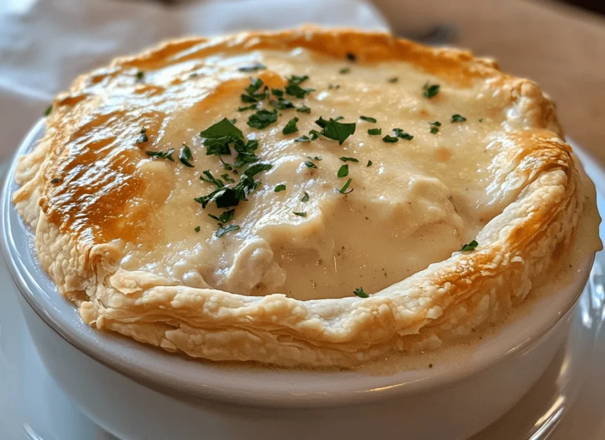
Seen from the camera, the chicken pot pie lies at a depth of 21.2 cm.
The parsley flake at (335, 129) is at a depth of 23.1 cm.
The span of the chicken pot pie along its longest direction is 13.4 cm.
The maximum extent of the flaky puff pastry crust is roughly 11.6 cm.
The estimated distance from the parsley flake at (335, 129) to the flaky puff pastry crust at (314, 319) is 6.1 cm.
